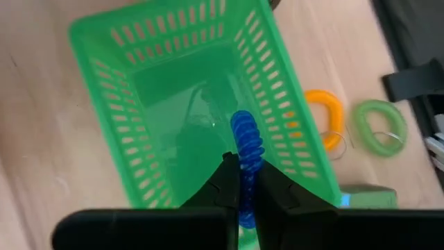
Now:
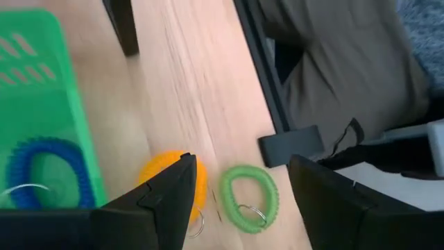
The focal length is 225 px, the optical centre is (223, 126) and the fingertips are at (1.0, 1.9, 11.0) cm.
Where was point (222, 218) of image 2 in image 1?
[355, 145]
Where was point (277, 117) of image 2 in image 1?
[397, 56]
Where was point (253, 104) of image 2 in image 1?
[374, 46]
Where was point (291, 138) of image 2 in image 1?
[415, 74]
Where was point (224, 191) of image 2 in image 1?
[359, 121]
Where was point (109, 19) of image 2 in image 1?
out of view
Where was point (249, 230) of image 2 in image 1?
[384, 154]
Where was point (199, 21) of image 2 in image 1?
out of view
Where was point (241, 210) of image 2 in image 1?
[376, 136]
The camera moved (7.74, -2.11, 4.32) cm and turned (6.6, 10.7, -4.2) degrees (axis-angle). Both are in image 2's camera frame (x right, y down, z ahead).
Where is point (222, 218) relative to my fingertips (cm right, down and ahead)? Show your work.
In image 1: (355, 145)
Lens distortion: small
Without the rotation = (355, 145) rotated by (-6.6, -10.7, 4.2) degrees = (303, 176)
Shift in x = 303 − 222 = 81 px
Pixels from centre = 303 − 223 = 80 px
Depth = (focal length × move right − pixels from centre × move ahead) / shift = (225 × 7.74 − 80 × 4.32) / 81 = (1741.5 − 345.6) / 81 = 1395.9 / 81 = 17.2 cm
Right of the camera = (x − centre x) × depth / focal length = (222 − 223) × 17.2 / 225 = -0.1 cm
Down from the camera = (y − centre y) × depth / focal length = (218 − 126) × 17.2 / 225 = 7.0 cm
From the fingertips = (right, down, depth) − fingertips = (-0.1, 7.0, 17.2) − (1.0, 1.9, 11.0) = (-1.1, 5.1, 6.2) cm
Would the fingertips close on that exact spot? no
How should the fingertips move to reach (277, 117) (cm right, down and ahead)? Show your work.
In image 1: (397, 56)
Lens distortion: small
Without the rotation = (397, 56) rotated by (-6.6, -10.7, 4.2) degrees = (338, 99)
Shift in x = 338 − 277 = 61 px
Pixels from centre = 338 − 223 = 115 px
Depth = (focal length × move right − pixels from centre × move ahead) / shift = (225 × 7.74 − 115 × 4.32) / 61 = (1741.5 − 496.8) / 61 = 1244.7 / 61 = 20.4 cm
Right of the camera = (x − centre x) × depth / focal length = (277 − 223) × 20.4 / 225 = 4.9 cm
Down from the camera = (y − centre y) × depth / focal length = (117 − 126) × 20.4 / 225 = -0.8 cm
From the fingertips = (right, down, depth) − fingertips = (4.9, -0.8, 20.4) − (1.0, 1.9, 11.0) = (3.9, -2.7, 9.4) cm
Would the fingertips close on that exact spot? no
